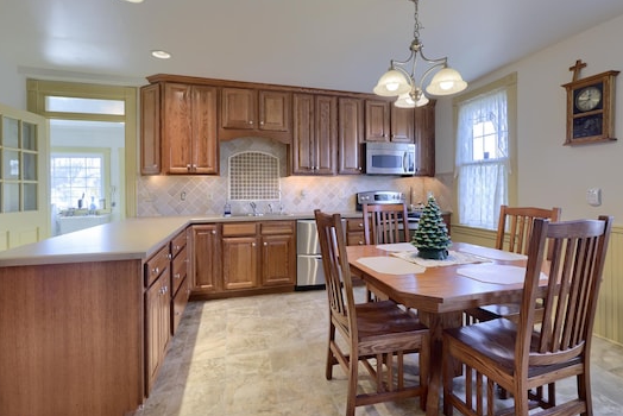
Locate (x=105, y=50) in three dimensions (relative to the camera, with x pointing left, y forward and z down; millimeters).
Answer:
(1814, 2842, -1394)

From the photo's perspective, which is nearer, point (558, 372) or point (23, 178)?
point (558, 372)

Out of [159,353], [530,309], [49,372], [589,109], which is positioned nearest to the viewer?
[530,309]

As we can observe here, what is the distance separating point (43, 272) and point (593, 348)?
3.47 metres

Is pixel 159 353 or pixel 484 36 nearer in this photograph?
pixel 159 353

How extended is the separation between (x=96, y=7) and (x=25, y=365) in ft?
7.06

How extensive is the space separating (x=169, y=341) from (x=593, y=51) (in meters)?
3.85

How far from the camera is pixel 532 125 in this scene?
3002mm

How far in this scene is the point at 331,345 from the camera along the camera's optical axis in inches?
78.9

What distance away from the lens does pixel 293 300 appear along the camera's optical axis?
3.51 metres

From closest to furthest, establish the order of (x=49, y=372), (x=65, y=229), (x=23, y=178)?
(x=49, y=372) → (x=23, y=178) → (x=65, y=229)

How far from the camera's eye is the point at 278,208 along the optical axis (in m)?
4.17

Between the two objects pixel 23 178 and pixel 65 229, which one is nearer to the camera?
pixel 23 178

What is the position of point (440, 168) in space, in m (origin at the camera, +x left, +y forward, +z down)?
(-1.76, 4.33, -0.55)

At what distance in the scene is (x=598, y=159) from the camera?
2470 mm

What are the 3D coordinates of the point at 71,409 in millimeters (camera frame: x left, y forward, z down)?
(1115, 1595, 936)

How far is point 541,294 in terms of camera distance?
4.40 feet

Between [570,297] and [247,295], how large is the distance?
3.00 m

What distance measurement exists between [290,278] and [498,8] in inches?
121

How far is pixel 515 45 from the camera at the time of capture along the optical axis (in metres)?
2.74

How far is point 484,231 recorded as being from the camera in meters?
3.59

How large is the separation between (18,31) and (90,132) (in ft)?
13.4

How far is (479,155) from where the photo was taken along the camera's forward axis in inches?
145
